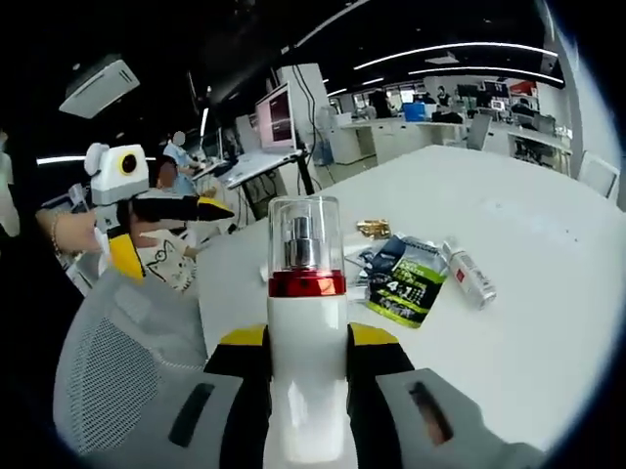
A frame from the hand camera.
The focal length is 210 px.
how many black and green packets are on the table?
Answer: just one
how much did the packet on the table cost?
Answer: i can't tell the price from this photo.
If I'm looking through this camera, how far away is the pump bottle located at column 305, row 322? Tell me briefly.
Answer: It's roughly 3.3 inches from the lens.
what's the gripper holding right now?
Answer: it's holding a white bottle with a red band and a clear cap.
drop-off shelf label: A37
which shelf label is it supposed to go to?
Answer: shelf A37
